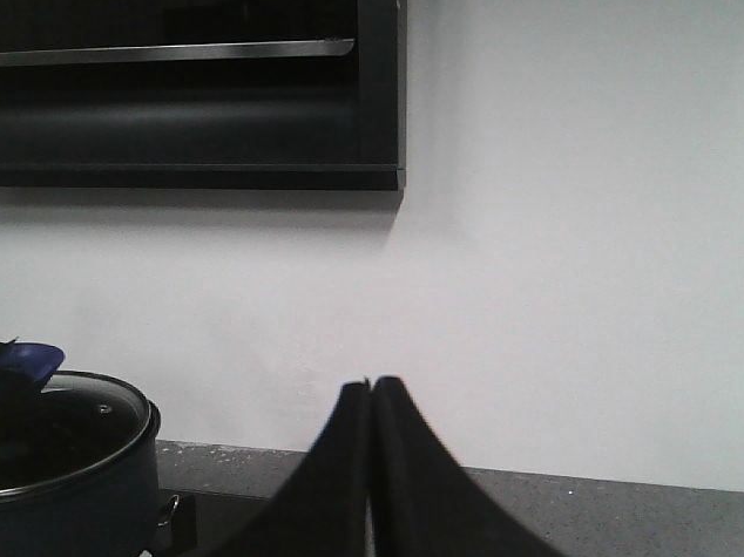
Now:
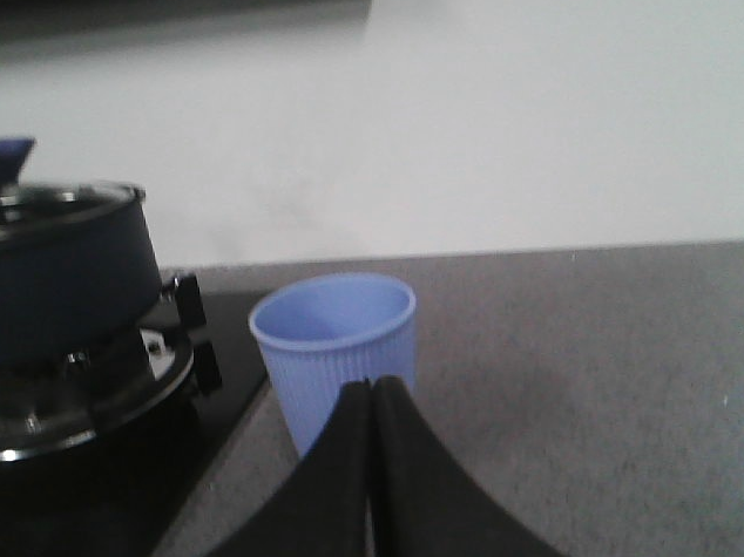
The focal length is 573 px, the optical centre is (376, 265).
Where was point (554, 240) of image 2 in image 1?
[552, 465]
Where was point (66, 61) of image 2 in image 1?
[103, 241]
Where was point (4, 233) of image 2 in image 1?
[25, 493]
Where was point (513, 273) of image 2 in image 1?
[511, 504]
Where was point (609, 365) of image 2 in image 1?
out of view
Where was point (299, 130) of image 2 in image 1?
[314, 329]
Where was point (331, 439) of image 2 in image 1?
on the gripper
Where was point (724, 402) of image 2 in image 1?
out of view
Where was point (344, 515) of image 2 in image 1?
on the gripper
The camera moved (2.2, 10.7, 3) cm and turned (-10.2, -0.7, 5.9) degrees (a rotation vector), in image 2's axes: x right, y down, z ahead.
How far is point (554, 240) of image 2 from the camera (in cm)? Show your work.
Same point in image 1: (552, 465)
Lens distortion: small
Corrected for the turn = (552, 465) rotated by (10.2, 0.7, -5.9) degrees = (566, 338)
Parallax in y = 338 - 240 = 98 px
Pixels from centre = 338 - 265 = 73 px
Depth = (focal length * move down - pixels from centre * move ahead) / parallax = (573 * 10.7 - 73 * 3) / 98 = (6131.1 - 219) / 98 = 5912.1 / 98 = 60.3 cm
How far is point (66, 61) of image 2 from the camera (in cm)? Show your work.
Same point in image 1: (103, 241)
Lens distortion: small
Corrected for the turn = (103, 241) rotated by (10.2, 0.7, -5.9) degrees = (100, 166)
Parallax in y = 166 - 61 = 105 px
Pixels from centre = 166 - 265 = -99 px
Depth = (focal length * move down - pixels from centre * move ahead) / parallax = (573 * 10.7 - (-99) * 3) / 105 = (6131.1 - (-297)) / 105 = 6428.1 / 105 = 61.2 cm
